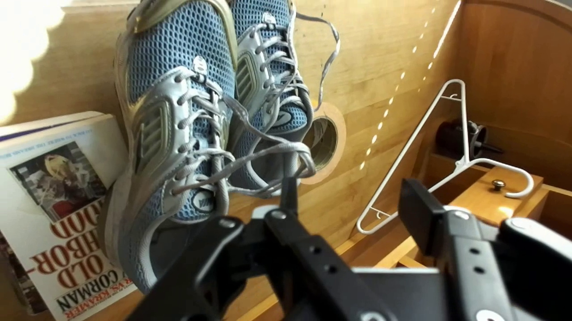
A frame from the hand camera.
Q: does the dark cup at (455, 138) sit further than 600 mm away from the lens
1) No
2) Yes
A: 2) Yes
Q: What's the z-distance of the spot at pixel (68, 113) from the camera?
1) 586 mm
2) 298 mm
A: 2) 298 mm
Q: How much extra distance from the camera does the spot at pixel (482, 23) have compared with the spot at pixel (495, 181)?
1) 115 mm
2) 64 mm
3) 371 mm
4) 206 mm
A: 1) 115 mm
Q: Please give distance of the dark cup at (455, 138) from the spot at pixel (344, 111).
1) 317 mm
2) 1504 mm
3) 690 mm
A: 1) 317 mm
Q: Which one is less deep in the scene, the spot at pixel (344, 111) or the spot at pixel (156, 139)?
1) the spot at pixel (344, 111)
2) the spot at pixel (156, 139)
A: 2) the spot at pixel (156, 139)
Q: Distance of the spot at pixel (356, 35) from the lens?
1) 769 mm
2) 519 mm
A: 2) 519 mm
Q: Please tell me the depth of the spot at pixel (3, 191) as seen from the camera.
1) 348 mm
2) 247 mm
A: 2) 247 mm
